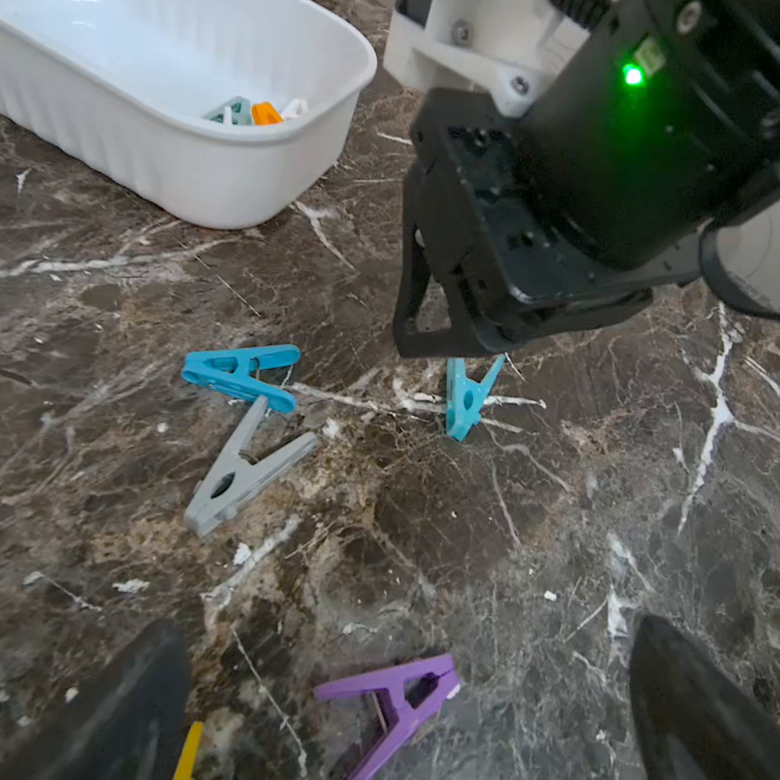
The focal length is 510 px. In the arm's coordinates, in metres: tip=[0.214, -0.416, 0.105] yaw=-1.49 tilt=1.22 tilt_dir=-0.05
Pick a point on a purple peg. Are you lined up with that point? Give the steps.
Purple peg: pixel (404, 715)
Spot straight below the gripper: (311, 728)
Error right in the picture ≈ 0.027 m
Error up in the picture ≈ 0.004 m
Picture right, in the arm's axes = (cos(yaw), sin(yaw)) = (cos(-1.49), sin(-1.49)) = (0.081, -0.997)
Picture up, in the arm's axes = (-sin(yaw), cos(yaw)) = (0.997, 0.081)
Move = error right · picture right + error up · picture up = 0.027 · (0.081, -0.997) + 0.004 · (0.997, 0.081) = (0.006, -0.027) m
Target = tip + move = (0.214, -0.416) + (0.006, -0.027) = (0.220, -0.443) m
Distance to move = √(0.006² + (-0.027)²) = 0.028 m
Lined up (within 0.02 m)? 0.028 ≥ 0.02, so no
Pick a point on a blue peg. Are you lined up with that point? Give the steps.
Blue peg: pixel (465, 390)
Spot straight below the gripper: (311, 728)
Error right in the picture ≈ 0.057 m
Error up in the picture ≈ 0.129 m
Picture right, in the arm's axes = (cos(yaw), sin(yaw)) = (cos(-1.49), sin(-1.49)) = (0.081, -0.997)
Picture up, in the arm's axes = (-sin(yaw), cos(yaw)) = (0.997, 0.081)
Move = error right · picture right + error up · picture up = 0.057 · (0.081, -0.997) + 0.129 · (0.997, 0.081) = (0.133, -0.046) m
Target = tip + move = (0.214, -0.416) + (0.133, -0.046) = (0.347, -0.462) m
Distance to move = √(0.133² + (-0.046)²) = 0.141 m
Lined up (within 0.02 m)? 0.141 ≥ 0.02, so no
